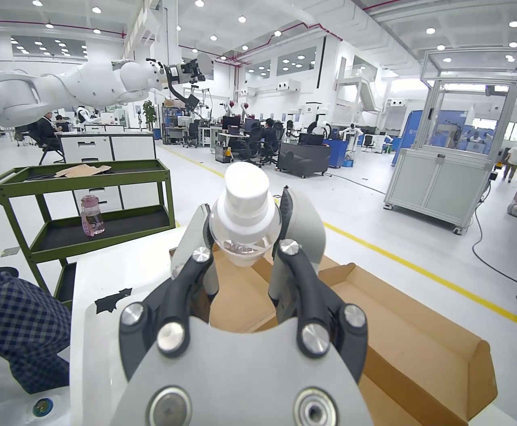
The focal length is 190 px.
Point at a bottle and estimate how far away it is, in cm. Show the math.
Position in the image: (90, 215)
Opposite edges: (86, 195), (95, 234)
Apparent size = sqrt((95 - 86)^2 + (234 - 195)^2) = 40 px
Real size ≈ 21.4 cm
Depth = focal length * real size / apparent size = 190 * 21.4 / 40 = 101.6 cm
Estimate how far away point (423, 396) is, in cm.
25.5
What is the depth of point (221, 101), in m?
6.253
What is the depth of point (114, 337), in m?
0.390
